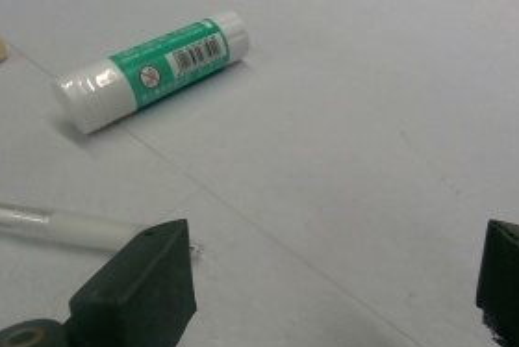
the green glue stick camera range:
17.3 centimetres.
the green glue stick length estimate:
9.6 centimetres.
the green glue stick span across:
2.4 centimetres.
